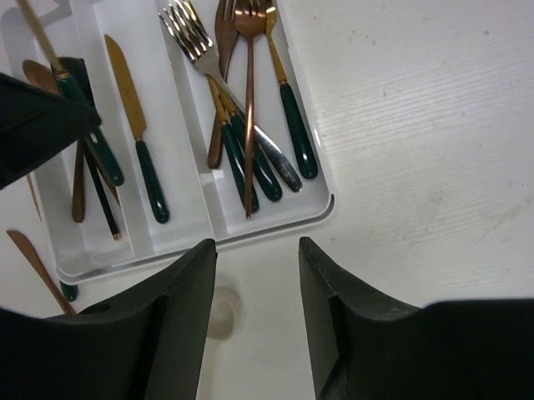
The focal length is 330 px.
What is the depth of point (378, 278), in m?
0.282
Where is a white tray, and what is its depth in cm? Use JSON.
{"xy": [201, 195], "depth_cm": 31.0}
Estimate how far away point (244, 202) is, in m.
0.288
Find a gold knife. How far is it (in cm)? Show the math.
Pixel: (125, 83)
Edges: (113, 40), (164, 222)
Apparent size = √((164 - 113)² + (222 - 40)²) = 189 px
Actual size ≈ 18.8 cm
Depth = focal length · actual size / apparent size = 330 · 18.8 / 189 = 32.8 cm
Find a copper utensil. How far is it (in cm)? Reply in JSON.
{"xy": [251, 12], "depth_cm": 28.2}
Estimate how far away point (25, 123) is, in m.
0.184
